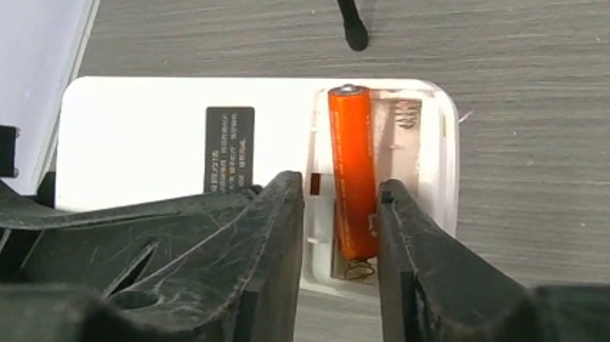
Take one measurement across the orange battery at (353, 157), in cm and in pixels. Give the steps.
True size ≈ 4.1 cm
Endpoints: (349, 84), (359, 259)
Size in pixels = √((359 − 349)² + (259 − 84)²) = 175 px
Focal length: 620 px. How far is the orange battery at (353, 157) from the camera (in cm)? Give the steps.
Depth = focal length × true size / size in pixels = 620 × 4.1 / 175 = 14.5 cm
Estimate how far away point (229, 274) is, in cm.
8.8
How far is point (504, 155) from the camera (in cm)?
43.7
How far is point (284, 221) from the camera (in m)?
0.119
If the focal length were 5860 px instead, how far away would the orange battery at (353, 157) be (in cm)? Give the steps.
Depth = focal length × true size / size in pixels = 5860 × 4.1 / 175 = 137.3 cm
